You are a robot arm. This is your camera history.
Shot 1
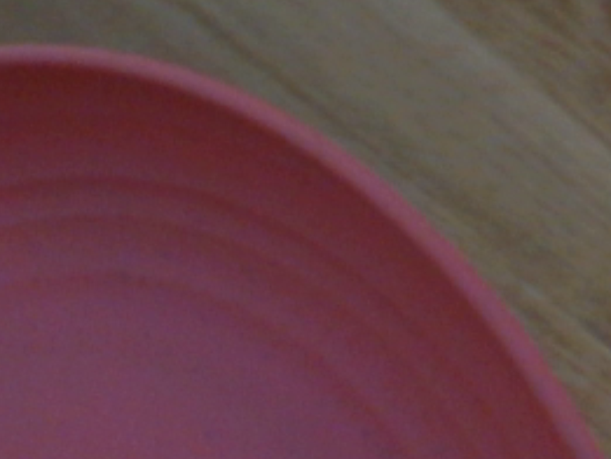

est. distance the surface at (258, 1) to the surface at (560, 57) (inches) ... 3.5
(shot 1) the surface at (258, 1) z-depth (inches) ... 14.5
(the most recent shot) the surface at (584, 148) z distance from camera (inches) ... 15.4
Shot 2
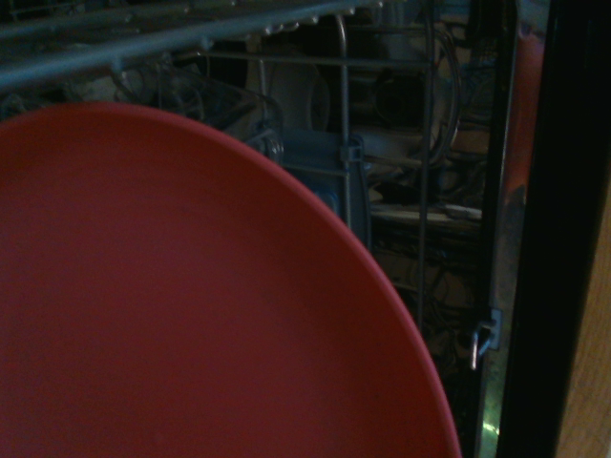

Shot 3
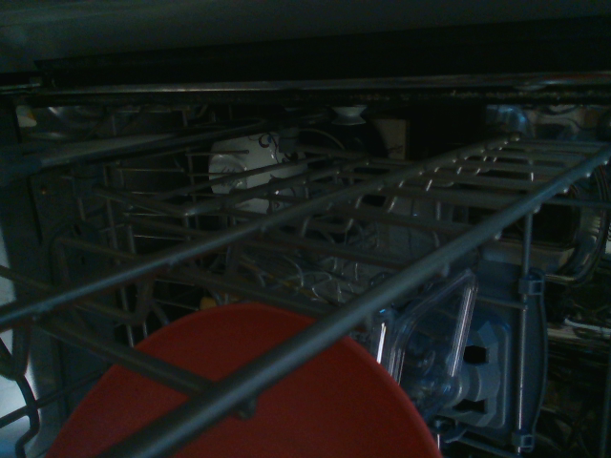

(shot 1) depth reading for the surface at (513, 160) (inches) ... 15.0
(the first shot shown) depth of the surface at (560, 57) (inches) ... 15.6
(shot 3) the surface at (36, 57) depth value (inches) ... 22.6
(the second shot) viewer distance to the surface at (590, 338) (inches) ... 11.2
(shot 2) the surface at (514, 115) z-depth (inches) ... 11.2
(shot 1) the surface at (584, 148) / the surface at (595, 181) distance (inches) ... 0.4
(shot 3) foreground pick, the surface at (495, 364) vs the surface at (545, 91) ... surface at (545, 91)
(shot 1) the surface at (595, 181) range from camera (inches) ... 15.3
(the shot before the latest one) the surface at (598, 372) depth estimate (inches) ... 11.4
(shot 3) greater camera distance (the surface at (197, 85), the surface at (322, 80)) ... surface at (197, 85)
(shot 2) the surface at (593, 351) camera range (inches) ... 11.3
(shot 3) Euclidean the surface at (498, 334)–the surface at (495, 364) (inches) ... 0.8
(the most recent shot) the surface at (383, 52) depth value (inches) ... 13.8
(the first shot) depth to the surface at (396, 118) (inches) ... 14.7
